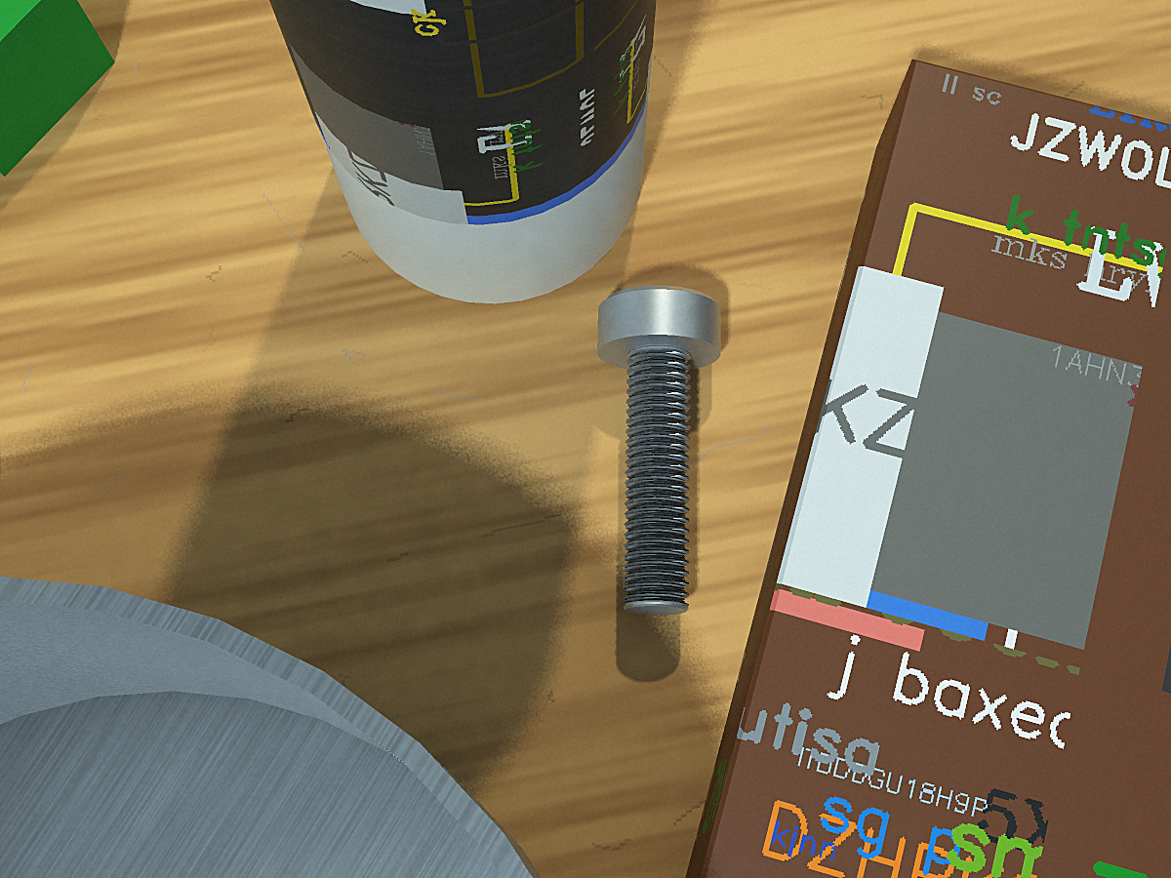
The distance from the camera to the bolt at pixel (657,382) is 11.2 in.
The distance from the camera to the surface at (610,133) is 10.1 in.
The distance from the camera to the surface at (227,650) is 7.6 in.
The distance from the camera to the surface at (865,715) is 9.7 in.
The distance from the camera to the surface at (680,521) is 11.0 in.
